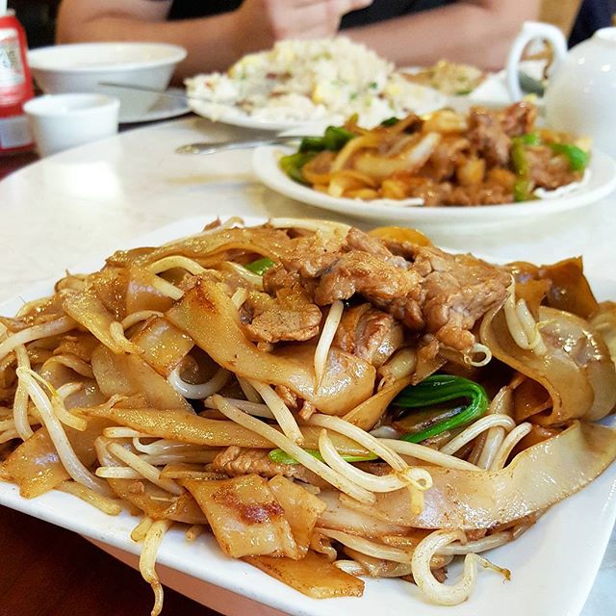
camera to the small white cup distance pls
Give it in m. A rough figure will do. Tell me briefly.
Somewhere near 1.04 m.
How long is the small white cup, as best you can tell in m? A rough figure will do. Tell me briefly.
Roughly 0.09 m.
Could you work out the distance between the small white cup @ <70, 120> and the white oval plate @ <257, 123> in m? A rough figure will do. Tell me briefly.
Just about 0.18 m.
